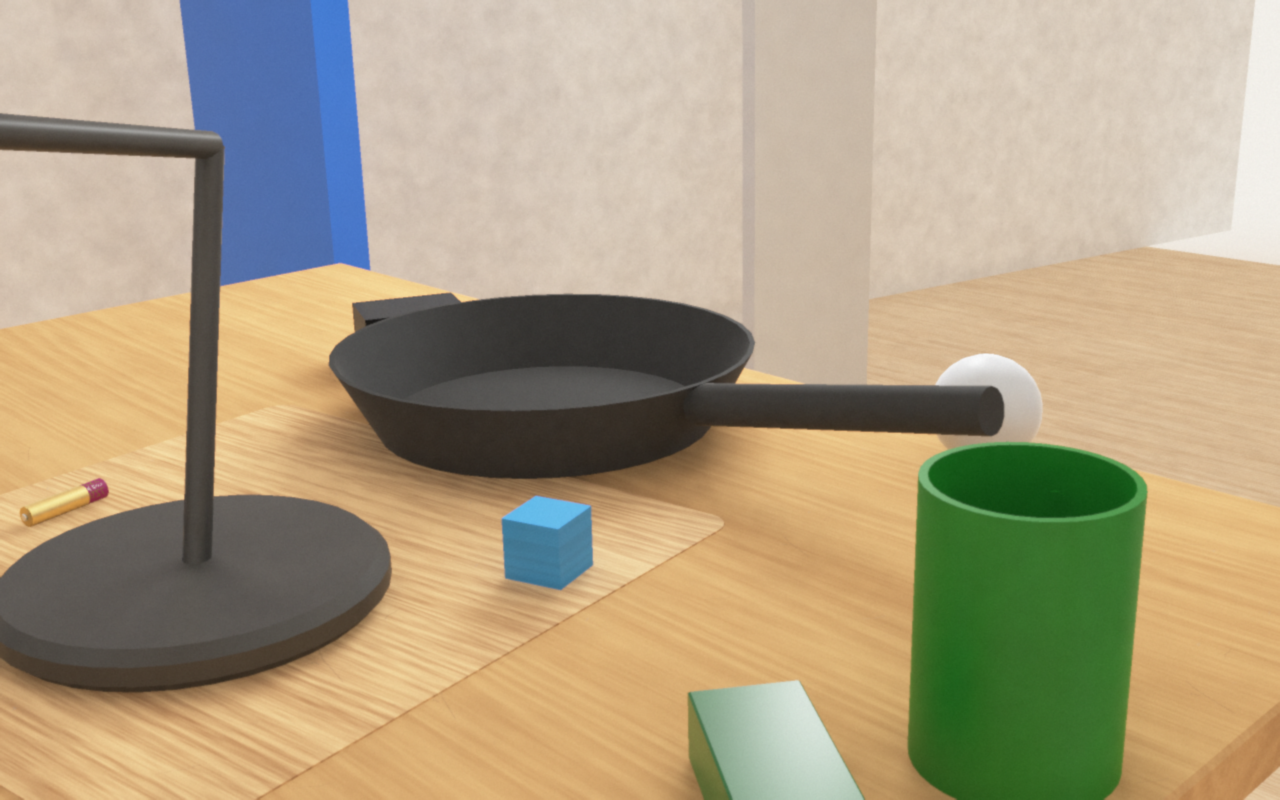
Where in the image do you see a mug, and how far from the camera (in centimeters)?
(1023, 620), 42.6 centimeters

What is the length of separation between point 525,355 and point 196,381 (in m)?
0.333

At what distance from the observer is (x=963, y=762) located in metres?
0.450

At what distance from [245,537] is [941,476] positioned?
0.314m

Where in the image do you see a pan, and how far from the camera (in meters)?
(598, 369), 0.903 meters

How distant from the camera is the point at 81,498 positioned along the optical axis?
0.705 metres

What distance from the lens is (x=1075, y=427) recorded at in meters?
3.313

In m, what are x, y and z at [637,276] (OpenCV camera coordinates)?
(-0.007, -0.349, 4.033)

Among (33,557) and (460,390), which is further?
(460,390)

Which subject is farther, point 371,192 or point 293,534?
point 371,192

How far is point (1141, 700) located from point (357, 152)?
1901 mm

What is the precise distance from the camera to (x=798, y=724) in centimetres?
45.2

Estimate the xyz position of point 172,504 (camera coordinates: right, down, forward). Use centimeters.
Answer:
(-21.7, 4.9, 66.2)

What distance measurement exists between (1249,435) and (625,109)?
178.5 centimetres

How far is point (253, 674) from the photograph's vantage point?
0.542 m

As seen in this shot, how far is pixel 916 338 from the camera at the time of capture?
4.069m

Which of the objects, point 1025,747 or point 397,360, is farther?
point 397,360

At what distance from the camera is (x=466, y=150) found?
12.005 ft

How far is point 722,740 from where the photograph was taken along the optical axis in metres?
0.444
